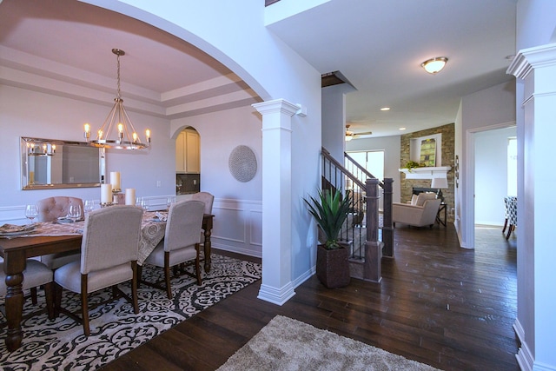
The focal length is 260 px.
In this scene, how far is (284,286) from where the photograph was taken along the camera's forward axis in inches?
107

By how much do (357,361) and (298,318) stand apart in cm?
68

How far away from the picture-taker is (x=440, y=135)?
25.2 ft

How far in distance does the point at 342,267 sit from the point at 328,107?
2800mm

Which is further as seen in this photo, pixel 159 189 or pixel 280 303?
pixel 159 189

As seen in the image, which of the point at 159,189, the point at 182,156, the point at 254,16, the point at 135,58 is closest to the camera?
the point at 254,16

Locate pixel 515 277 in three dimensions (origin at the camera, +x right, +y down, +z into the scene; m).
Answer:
(2.97, 1.15, 3.23)

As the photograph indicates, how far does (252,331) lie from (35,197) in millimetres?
3514

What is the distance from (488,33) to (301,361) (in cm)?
347

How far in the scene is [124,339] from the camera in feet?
6.66

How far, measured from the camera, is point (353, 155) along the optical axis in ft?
34.1

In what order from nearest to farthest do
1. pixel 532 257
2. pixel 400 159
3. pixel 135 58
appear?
1. pixel 532 257
2. pixel 135 58
3. pixel 400 159

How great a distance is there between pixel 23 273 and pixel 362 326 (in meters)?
2.80

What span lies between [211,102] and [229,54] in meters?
2.26

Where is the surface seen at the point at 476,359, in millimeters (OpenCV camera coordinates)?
(1393, 1219, 1816)

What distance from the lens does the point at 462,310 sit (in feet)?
8.09

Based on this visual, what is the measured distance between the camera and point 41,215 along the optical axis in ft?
9.80

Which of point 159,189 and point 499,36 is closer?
point 499,36

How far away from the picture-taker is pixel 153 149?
4891 mm

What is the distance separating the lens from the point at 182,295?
276 cm

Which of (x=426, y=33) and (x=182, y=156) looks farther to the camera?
(x=182, y=156)

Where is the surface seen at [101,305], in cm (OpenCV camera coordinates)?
(-171, 116, 251)

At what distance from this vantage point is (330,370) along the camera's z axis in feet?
5.55
